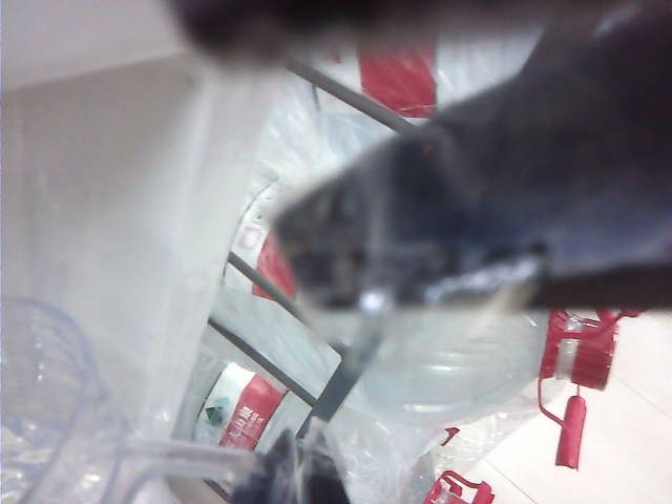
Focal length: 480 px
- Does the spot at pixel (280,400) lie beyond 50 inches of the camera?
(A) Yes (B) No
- B
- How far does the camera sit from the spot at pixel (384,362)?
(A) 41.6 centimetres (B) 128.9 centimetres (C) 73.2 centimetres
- A
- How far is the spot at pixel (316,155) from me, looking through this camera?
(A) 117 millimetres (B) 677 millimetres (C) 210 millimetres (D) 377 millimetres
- D
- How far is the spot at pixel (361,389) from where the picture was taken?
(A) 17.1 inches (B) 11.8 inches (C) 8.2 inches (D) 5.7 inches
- A
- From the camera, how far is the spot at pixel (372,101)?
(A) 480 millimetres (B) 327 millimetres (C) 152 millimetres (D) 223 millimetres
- B
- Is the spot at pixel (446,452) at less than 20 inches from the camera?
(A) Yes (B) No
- B
